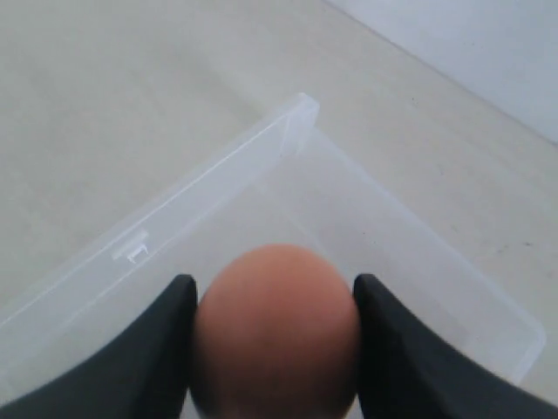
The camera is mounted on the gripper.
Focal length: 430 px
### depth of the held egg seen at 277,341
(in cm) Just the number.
9.2

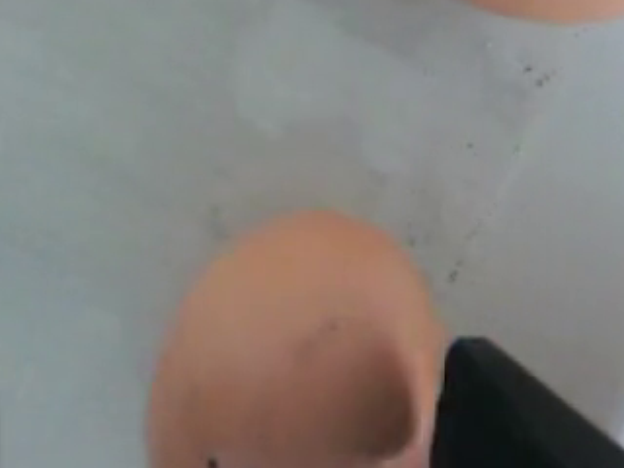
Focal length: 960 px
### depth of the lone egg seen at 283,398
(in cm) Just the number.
11.8

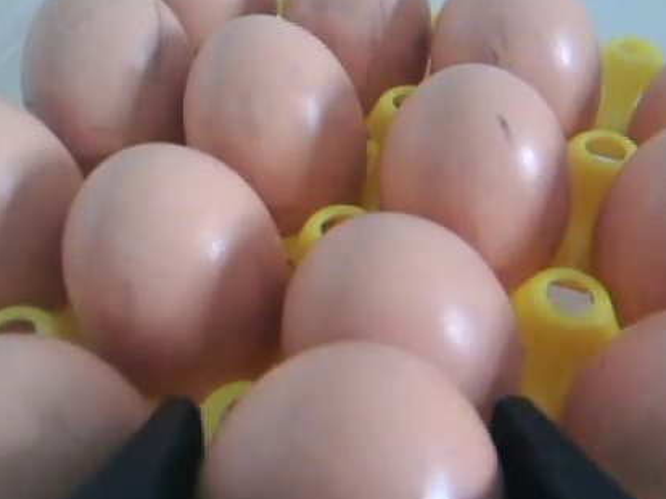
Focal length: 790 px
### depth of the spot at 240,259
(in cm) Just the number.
14.1

